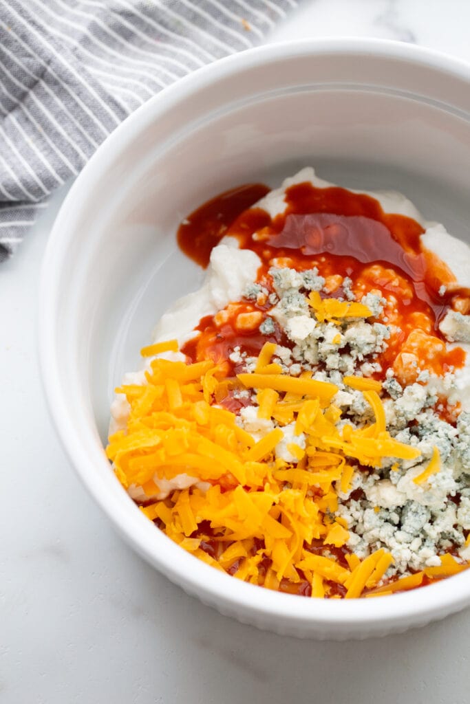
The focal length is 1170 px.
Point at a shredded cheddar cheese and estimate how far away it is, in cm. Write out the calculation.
Location: (336, 309)
Edges: (310, 304), (371, 314)
Span in pixels = sqrt((371 - 310)**2 + (314 - 304)**2) = 62 px
Real span ~ 2.4 cm
Distance = focal length * real span / span in pixels = 1170 * 2.4 / 62 = 45.3 cm
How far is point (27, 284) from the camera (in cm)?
49.9
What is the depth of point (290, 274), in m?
0.458
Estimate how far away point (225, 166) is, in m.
0.488
